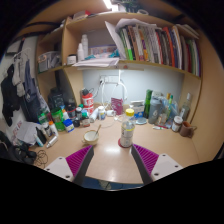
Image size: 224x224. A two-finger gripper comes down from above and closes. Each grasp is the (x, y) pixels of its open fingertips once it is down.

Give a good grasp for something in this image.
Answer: [[119, 116], [138, 117]]

